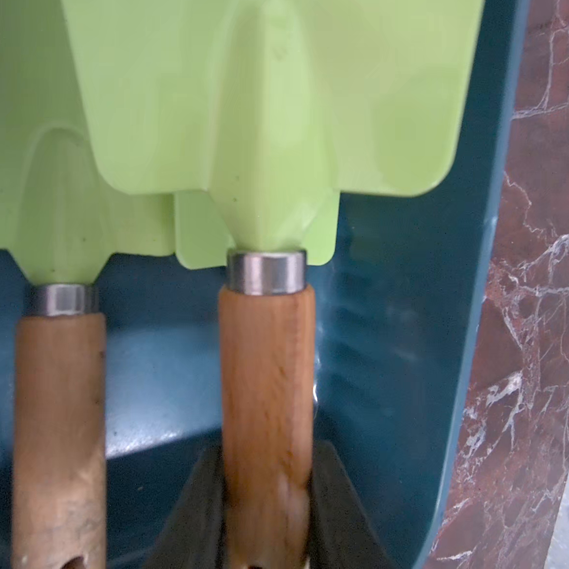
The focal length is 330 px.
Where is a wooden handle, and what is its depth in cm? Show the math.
Location: (258, 456)
Edges: (222, 427), (312, 427)
Size in the image = 312 - 222 = 90 px
Physical size ~ 1.9 cm
Depth = focal length * physical size / size in the image = 330 * 1.9 / 90 = 7.0 cm
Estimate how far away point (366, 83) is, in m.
0.063
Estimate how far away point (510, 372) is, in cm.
26.9
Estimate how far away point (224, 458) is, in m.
0.070
